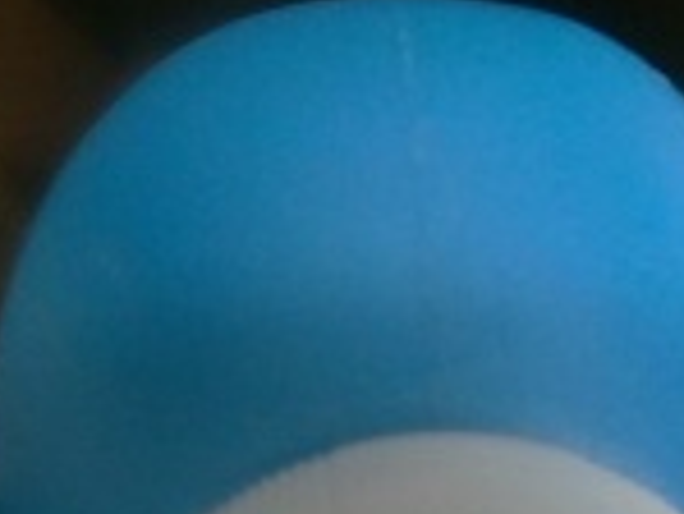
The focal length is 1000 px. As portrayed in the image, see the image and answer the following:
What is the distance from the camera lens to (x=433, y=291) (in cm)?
7.4

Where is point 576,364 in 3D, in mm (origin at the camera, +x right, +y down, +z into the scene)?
(17, 8, 75)

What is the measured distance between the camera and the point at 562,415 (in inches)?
2.92

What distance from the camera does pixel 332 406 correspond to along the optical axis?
72mm

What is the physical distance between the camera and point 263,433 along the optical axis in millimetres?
72

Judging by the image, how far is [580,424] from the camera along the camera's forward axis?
74 millimetres

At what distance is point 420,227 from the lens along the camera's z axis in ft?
0.245

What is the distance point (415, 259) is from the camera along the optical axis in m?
0.074

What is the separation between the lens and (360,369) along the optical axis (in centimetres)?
7.2

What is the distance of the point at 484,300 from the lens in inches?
2.91
